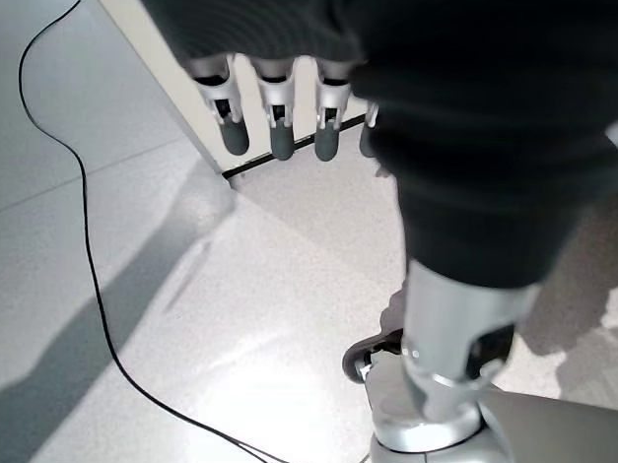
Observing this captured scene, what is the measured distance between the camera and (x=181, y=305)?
552 mm

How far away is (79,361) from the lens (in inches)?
21.06

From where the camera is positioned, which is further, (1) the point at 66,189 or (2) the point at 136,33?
(1) the point at 66,189

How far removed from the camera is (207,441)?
45.7 centimetres

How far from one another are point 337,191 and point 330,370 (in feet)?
1.071

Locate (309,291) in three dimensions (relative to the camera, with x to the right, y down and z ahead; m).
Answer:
(0.002, 0.106, 0.528)

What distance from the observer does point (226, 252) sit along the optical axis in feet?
1.883

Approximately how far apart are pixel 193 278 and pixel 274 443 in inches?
12.45

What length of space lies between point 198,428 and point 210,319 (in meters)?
0.174

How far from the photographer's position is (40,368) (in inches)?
21.17

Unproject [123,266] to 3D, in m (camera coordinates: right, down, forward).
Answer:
(-0.370, 0.071, 0.597)

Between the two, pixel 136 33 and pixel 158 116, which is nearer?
pixel 136 33

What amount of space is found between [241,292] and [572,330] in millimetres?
540

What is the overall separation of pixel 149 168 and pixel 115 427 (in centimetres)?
50.1

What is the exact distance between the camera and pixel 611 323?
1.536 feet

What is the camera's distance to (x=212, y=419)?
0.478 metres

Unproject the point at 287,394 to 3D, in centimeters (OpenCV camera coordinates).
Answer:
(-3.6, 26.7, 47.3)

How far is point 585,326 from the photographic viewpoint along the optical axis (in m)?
0.471

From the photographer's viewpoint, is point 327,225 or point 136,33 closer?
point 136,33

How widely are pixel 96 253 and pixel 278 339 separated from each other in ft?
1.387

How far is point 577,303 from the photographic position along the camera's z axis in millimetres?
486
